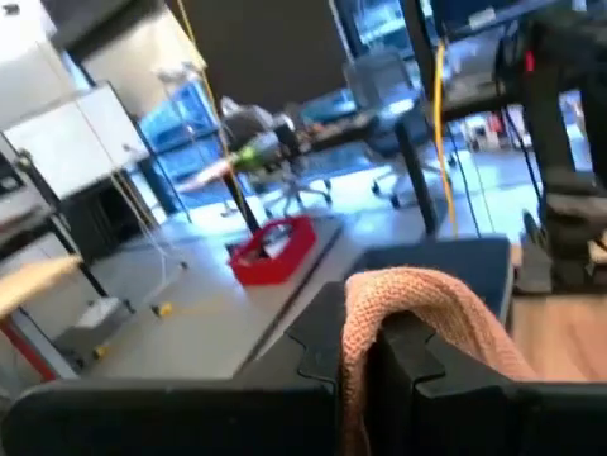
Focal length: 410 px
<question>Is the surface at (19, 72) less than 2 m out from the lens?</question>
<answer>No.</answer>
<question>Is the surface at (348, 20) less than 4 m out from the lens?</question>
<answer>Yes.</answer>
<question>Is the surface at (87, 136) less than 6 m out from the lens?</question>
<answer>Yes.</answer>
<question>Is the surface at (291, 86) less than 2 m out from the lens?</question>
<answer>No.</answer>
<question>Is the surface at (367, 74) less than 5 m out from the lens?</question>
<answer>Yes.</answer>
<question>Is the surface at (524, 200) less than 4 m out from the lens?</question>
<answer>Yes.</answer>
